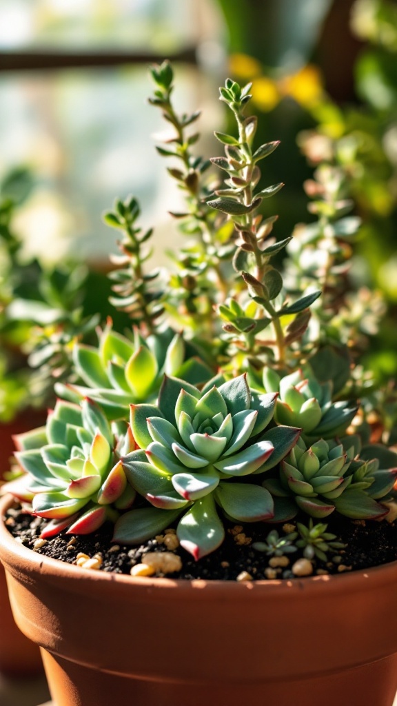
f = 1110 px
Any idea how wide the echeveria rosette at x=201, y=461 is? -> about 9.6 centimetres
